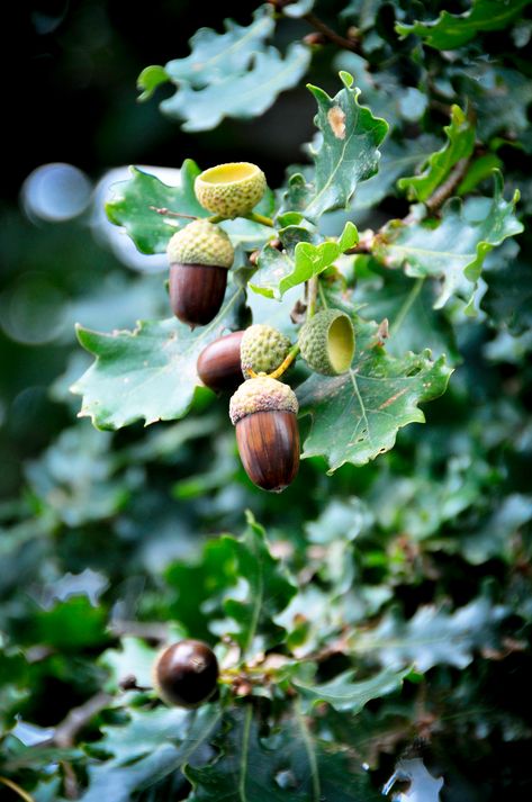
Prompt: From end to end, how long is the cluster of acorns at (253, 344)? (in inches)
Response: It measures roughly 2.9 in.

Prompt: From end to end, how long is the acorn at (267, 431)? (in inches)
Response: It measures roughly 1.0 in.

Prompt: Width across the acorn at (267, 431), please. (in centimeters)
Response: 1.4 cm wide.

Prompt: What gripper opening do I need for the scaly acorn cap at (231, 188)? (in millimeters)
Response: About 17 mm.

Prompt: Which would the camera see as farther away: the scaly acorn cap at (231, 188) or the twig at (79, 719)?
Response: The twig is further away.

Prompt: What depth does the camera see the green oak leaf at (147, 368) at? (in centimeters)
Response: 36.3 cm or so.

